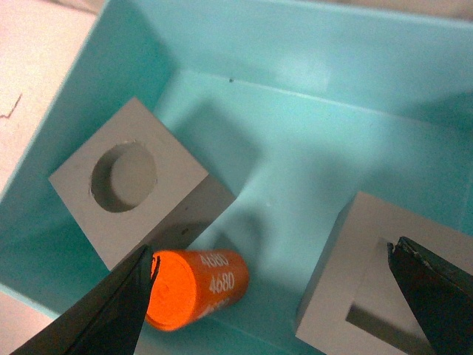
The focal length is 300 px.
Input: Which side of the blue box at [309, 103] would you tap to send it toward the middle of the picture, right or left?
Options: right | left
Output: right
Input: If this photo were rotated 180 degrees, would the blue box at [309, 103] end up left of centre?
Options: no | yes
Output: yes
